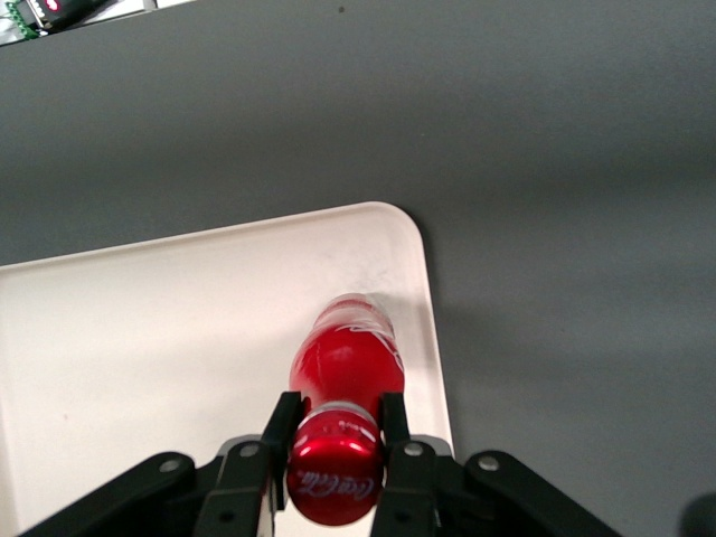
How much depth separates the coke bottle at pixel (341, 369) from the surface at (404, 338)? (in inches) Leave out the unit. 6.1
Depth reading at the surface at (323, 408)? (in inches) Leave out the unit. 5.0
How distant is the surface at (649, 505) from the surface at (696, 190)? (in inches) Leave out the unit. 8.8
What's the range from the camera to the surface at (262, 177)? (in inches) Leave out the unit. 13.0
Depth to the tray at pixel (145, 336), please. (in inches) Leave out the unit. 13.4
